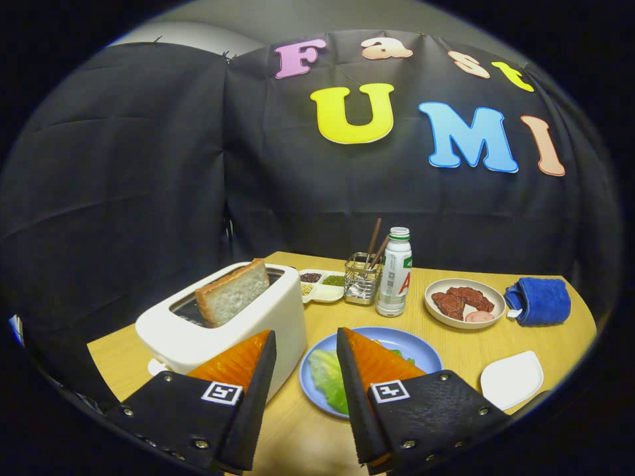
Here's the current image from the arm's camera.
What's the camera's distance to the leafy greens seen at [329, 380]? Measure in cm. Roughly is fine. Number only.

22

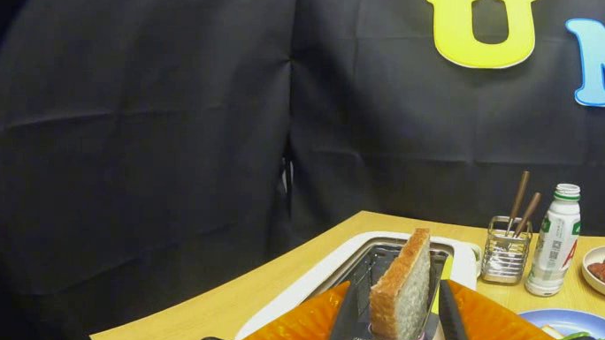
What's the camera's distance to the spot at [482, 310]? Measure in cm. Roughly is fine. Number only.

9

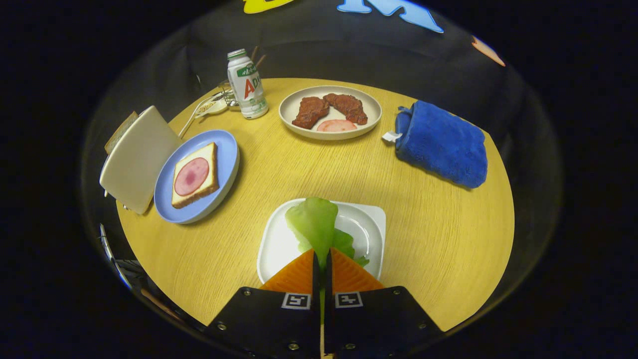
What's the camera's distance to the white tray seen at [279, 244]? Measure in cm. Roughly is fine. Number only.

18

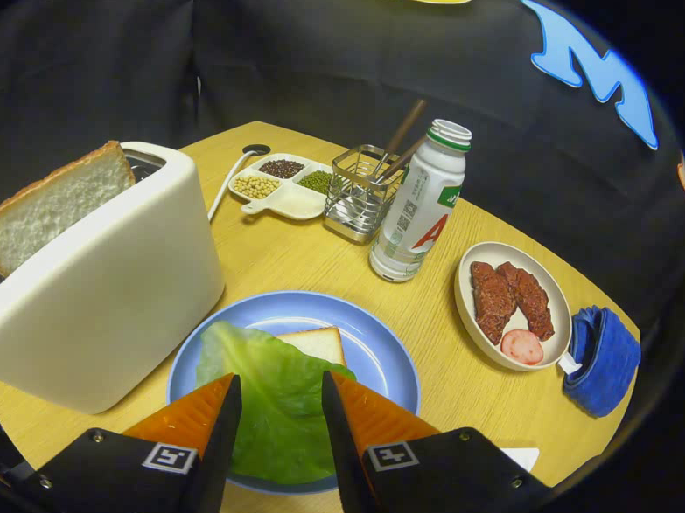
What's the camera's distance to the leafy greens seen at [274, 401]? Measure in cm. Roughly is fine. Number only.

14

